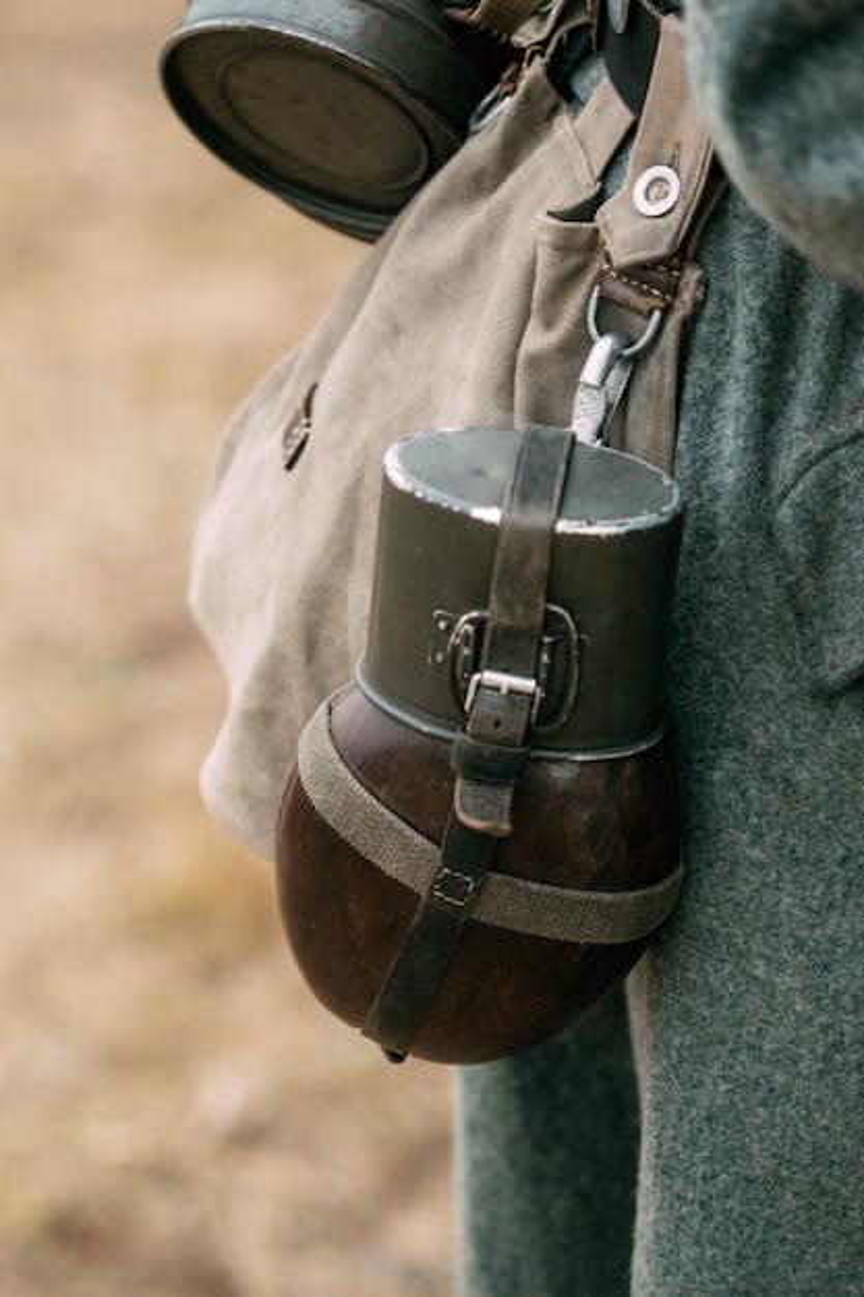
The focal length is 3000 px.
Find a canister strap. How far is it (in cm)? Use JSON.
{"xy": [498, 889], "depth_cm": 98.6}
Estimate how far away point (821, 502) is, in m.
0.96
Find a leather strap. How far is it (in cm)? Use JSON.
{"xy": [487, 742], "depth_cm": 96.1}
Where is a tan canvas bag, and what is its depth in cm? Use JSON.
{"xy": [440, 365], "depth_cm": 108.9}
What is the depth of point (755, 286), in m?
0.98
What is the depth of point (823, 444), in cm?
95.1
